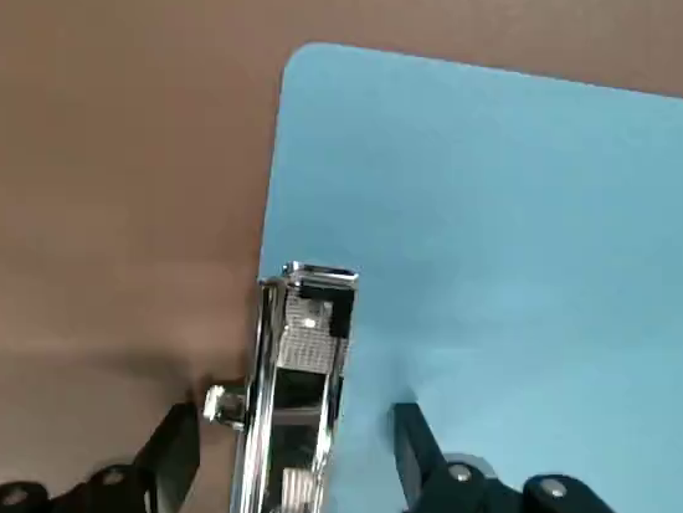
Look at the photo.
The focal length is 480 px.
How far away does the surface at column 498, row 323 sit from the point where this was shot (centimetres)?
14.8 cm
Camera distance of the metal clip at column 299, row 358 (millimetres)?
138 mm
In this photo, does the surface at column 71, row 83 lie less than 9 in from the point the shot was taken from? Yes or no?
Yes
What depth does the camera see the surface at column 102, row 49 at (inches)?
5.0 in
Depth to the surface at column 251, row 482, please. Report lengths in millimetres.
145 mm
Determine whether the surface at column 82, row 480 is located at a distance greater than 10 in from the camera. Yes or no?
No
